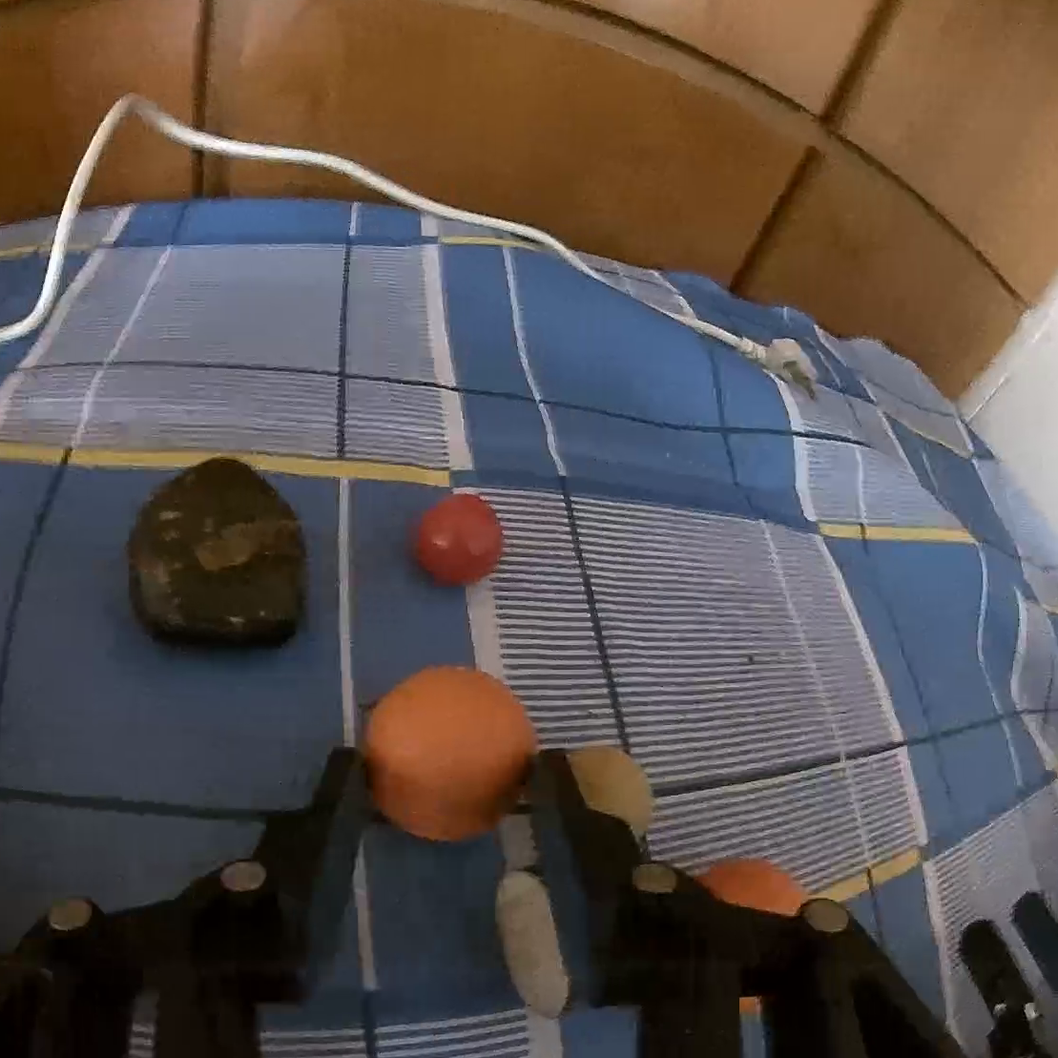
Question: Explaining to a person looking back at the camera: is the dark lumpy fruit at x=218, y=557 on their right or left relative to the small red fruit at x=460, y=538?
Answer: Right

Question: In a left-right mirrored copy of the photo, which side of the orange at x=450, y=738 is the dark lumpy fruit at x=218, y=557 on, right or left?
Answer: Right

